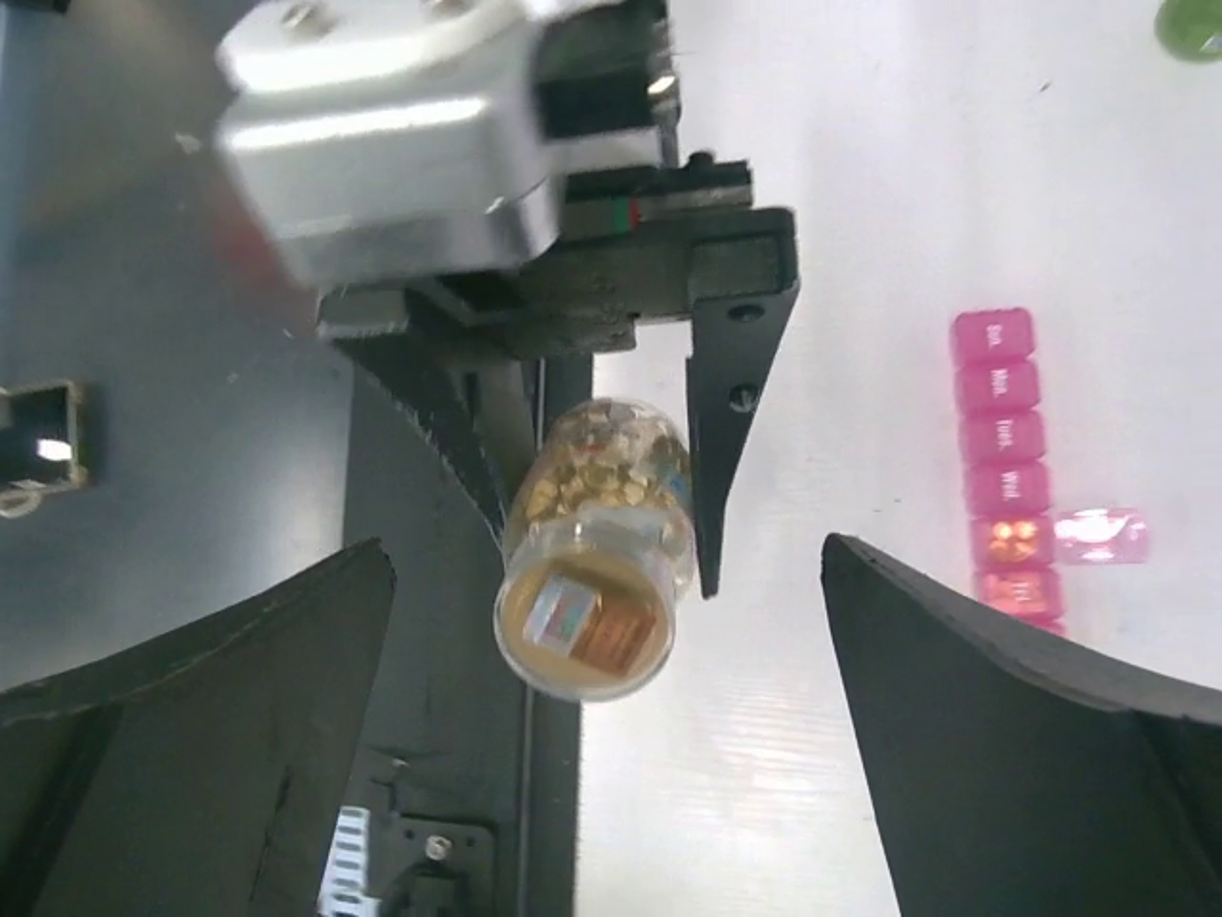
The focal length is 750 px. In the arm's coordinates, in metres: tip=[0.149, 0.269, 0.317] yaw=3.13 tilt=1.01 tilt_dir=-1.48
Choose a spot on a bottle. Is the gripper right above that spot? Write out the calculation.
Bottle: at (600, 535)
Where the gripper would land: (614, 556)
Offset right in the picture ≈ -0.004 m
Offset up in the picture ≈ 0.004 m
Picture right, in the arm's axes = (cos(yaw), sin(yaw)) = (cos(3.13), sin(3.13)) = (-1.000, 0.012)
Picture up, in the arm's axes = (-sin(yaw), cos(yaw)) = (-0.012, -1.000)
Move = offset right × picture right + offset up × picture up = -0.004 × (-1.000, 0.012) + 0.004 × (-0.012, -1.000) = (0.004, -0.004) m
Goal = tip + move = (0.149, 0.269) + (0.004, -0.004) = (0.153, 0.265) m
Distance to move = √(0.004² + (-0.004)²) = 0.006 m
Lined up (within 0.02 m)? 0.006 < 0.02, so yes
